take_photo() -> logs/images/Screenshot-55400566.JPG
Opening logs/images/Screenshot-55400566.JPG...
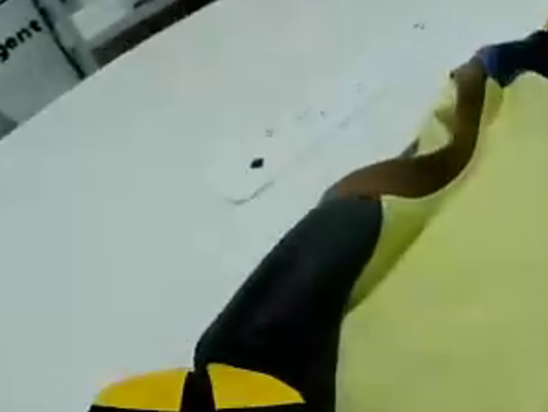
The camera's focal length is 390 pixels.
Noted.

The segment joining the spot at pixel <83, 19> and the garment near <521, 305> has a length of 185 centimetres.
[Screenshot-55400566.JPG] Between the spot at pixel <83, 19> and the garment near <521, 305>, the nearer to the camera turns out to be the garment near <521, 305>.
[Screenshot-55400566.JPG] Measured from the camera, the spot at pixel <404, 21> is 36 centimetres away.
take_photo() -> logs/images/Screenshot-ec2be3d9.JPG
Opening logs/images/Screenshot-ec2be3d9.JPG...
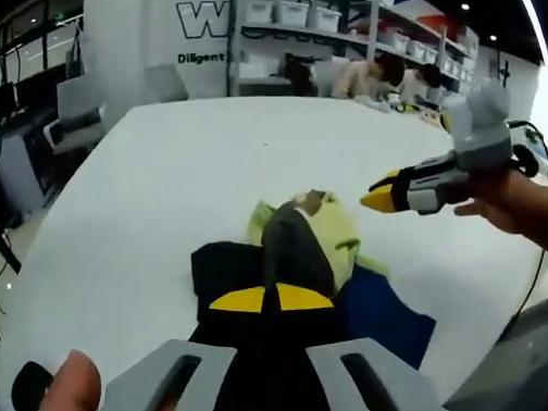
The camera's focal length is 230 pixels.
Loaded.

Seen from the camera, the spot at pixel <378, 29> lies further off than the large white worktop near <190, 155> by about 176 centimetres.
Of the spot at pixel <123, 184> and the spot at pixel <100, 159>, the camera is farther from the spot at pixel <100, 159>.
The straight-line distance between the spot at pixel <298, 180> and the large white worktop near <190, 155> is 25 centimetres.
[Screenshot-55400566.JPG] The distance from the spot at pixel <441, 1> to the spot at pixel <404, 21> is 7 centimetres.
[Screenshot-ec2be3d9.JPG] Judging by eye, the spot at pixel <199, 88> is 225 centimetres from the camera.
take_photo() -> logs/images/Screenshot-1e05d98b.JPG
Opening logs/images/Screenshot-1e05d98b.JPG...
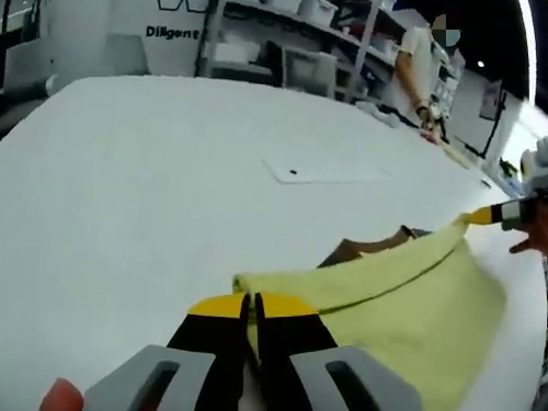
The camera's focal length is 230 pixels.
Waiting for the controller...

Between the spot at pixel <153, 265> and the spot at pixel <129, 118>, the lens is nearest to the spot at pixel <153, 265>.
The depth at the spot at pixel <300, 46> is 220 centimetres.
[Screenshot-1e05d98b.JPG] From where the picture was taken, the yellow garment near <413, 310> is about 17 centimetres away.
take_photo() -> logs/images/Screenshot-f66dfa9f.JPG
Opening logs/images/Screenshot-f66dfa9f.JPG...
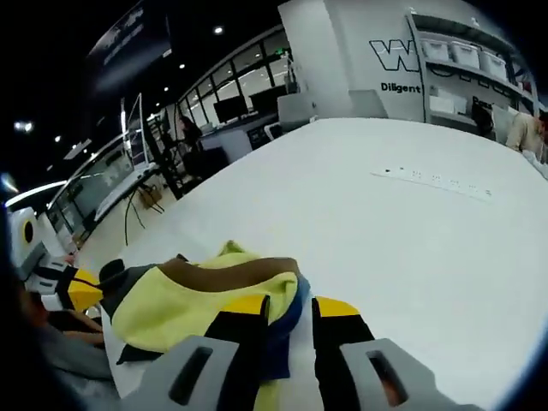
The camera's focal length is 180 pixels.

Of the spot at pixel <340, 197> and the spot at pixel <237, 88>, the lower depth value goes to the spot at pixel <340, 197>.
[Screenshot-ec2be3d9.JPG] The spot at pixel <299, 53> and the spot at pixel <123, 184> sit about 273 centimetres from each other.
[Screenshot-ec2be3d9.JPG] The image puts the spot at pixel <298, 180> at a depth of 42 centimetres.
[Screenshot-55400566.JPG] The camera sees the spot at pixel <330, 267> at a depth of 15 centimetres.
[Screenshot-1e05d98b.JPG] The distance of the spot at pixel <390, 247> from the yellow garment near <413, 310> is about 8 centimetres.
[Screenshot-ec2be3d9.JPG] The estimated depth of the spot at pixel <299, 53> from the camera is 235 centimetres.
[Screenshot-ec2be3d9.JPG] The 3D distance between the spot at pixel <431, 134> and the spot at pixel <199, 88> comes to 232 centimetres.
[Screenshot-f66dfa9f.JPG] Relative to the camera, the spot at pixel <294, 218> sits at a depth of 26 centimetres.
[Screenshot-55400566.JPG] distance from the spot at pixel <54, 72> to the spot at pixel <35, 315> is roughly 221 centimetres
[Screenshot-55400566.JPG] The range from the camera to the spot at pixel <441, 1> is 37 centimetres.
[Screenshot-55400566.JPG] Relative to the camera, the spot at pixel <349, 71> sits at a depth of 31 centimetres.
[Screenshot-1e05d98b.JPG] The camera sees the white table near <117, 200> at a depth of 18 centimetres.
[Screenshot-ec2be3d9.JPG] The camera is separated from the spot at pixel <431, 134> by 82 centimetres.
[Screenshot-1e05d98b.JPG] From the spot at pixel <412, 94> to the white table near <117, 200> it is 151 centimetres.
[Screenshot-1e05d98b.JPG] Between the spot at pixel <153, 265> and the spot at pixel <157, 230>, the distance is 3 centimetres.
